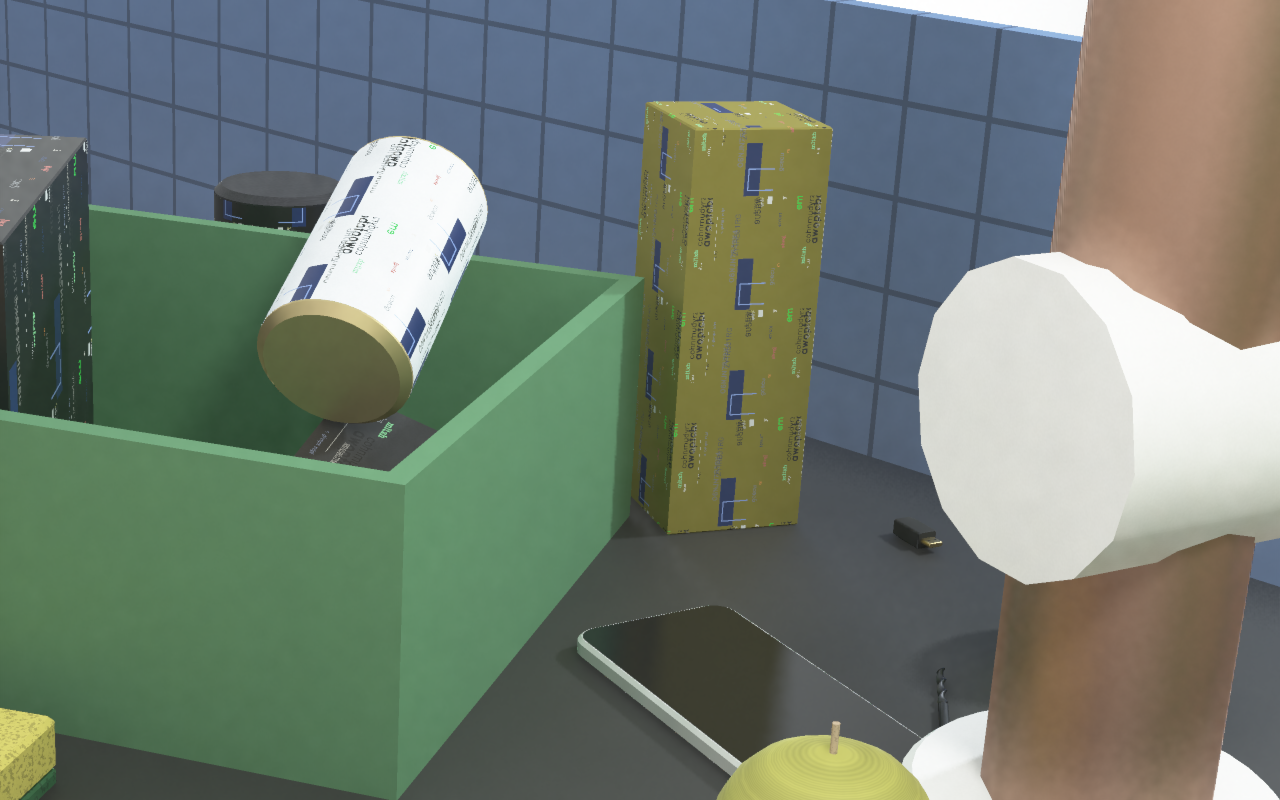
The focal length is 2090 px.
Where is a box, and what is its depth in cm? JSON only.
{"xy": [727, 310], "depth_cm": 96.8}
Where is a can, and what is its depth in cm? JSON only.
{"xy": [374, 281], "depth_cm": 84.0}
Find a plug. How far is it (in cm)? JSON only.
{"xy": [915, 533], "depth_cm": 99.7}
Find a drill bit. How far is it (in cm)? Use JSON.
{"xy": [941, 699], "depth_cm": 83.9}
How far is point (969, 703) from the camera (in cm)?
84.4
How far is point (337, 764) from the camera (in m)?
0.744
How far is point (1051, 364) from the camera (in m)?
0.622
